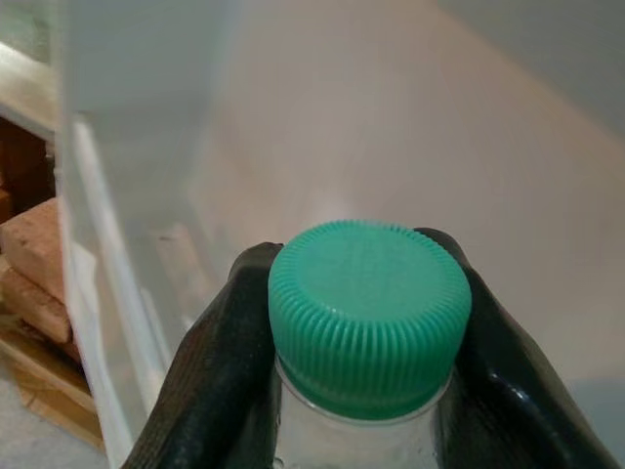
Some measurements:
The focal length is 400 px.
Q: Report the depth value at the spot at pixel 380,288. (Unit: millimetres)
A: Roughly 61 millimetres.
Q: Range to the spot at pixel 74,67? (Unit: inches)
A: Roughly 8.4 inches.
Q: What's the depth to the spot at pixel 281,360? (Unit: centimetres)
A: Roughly 6.3 centimetres.
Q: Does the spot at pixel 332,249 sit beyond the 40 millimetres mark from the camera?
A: Yes.
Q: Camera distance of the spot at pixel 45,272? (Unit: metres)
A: Roughly 0.410 metres.
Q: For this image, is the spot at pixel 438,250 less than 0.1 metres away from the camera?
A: Yes.
